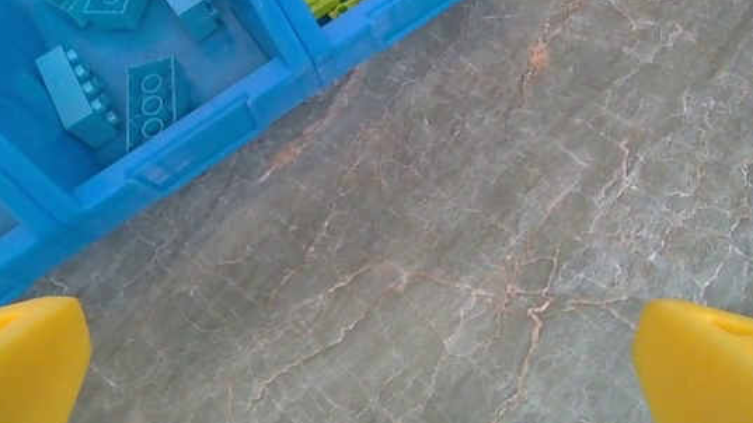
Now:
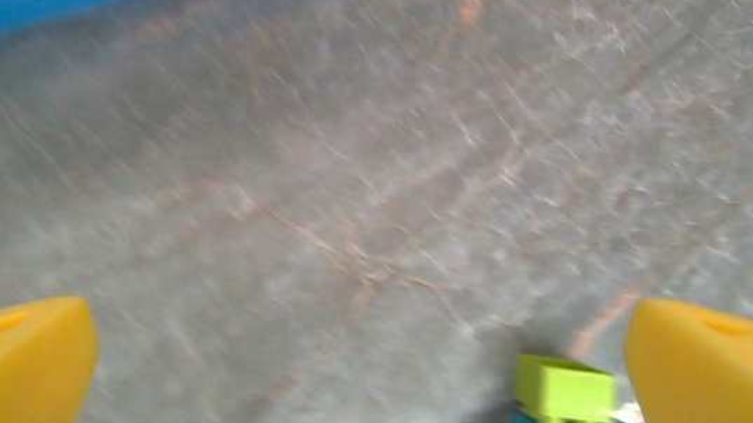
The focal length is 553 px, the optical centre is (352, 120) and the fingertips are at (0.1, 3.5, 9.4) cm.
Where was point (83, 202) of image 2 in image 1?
[267, 311]
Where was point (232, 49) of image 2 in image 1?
[350, 151]
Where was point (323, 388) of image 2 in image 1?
out of view
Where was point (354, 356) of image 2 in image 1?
[547, 390]
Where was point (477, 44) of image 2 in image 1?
[555, 80]
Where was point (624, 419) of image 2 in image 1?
out of view
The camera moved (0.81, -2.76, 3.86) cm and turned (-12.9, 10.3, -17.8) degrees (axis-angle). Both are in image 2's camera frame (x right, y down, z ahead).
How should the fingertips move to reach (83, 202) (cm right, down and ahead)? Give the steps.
In image 1: (267, 311)
Lens distortion: small
With the camera's turn undone = (267, 311) rotated by (12.9, -10.3, 17.8) degrees = (132, 137)
Parallax in y = 137 − 202 = -65 px
Pixels from centre = 137 − 120 = 17 px
Depth = (focal length × move down − pixels from centre × move ahead) ÷ parallax = (553 × (-2.76) − 17 × 3.86) ÷ (-65) = (-1526.28 − 65.62) ÷ (-65) = -1591.9 ÷ (-65) = 24.5 cm
Right of the camera = (x − centre x) × depth ÷ focal length = (83 − 352) × 24.5 ÷ 553 = -11.9 cm
Down from the camera = (y − centre y) × depth ÷ focal length = (202 − 120) × 24.5 ÷ 553 = 3.6 cm
From the fingertips = (right, down, depth) − fingertips = (-11.9, 3.6, 24.5) − (0.1, 3.5, 9.4) = (-12.0, 0.1, 15.1) cm
Would the fingertips close on that exact spot? no
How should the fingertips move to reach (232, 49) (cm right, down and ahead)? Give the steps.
In image 1: (350, 151)
Lens distortion: small
With the camera's turn undone = (350, 151) rotated by (12.9, -10.3, 17.8) degrees = (260, 9)
Parallax in y = 9 − 49 = -40 px
Pixels from centre = 9 − 120 = -111 px
Depth = (focal length × move down − pixels from centre × move ahead) ÷ parallax = (553 × (-2.76) − (-111) × 3.86) ÷ (-40) = (-1526.28 − (-428.46)) ÷ (-40) = -1097.82 ÷ (-40) = 27.4 cm
Right of the camera = (x − centre x) × depth ÷ focal length = (232 − 352) × 27.4 ÷ 553 = -5.9 cm
Down from the camera = (y − centre y) × depth ÷ focal length = (49 − 120) × 27.4 ÷ 553 = -3.5 cm
From the fingertips = (right, down, depth) − fingertips = (-5.9, -3.5, 27.4) − (0.1, 3.5, 9.4) = (-6.0, -7.0, 18.0) cm
Would the fingertips close on that exact spot? no
